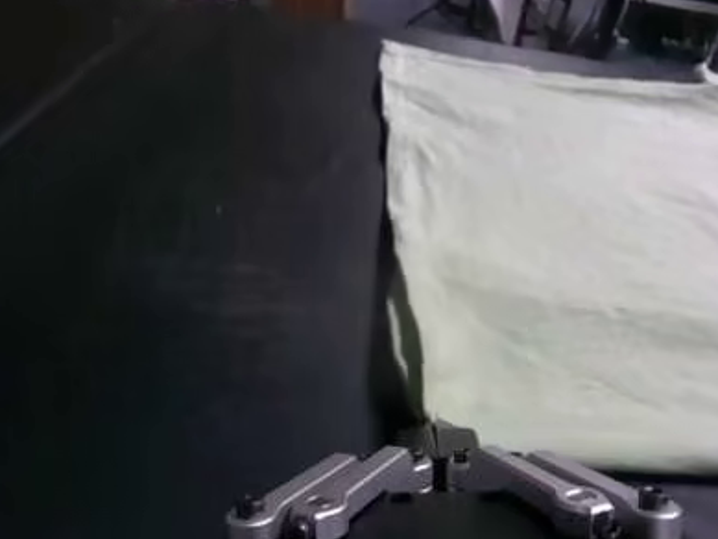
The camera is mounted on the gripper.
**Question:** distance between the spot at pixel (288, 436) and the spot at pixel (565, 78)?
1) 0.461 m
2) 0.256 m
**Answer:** 1

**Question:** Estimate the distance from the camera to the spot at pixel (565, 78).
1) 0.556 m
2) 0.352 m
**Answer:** 1

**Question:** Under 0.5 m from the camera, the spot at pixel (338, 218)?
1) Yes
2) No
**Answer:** 1

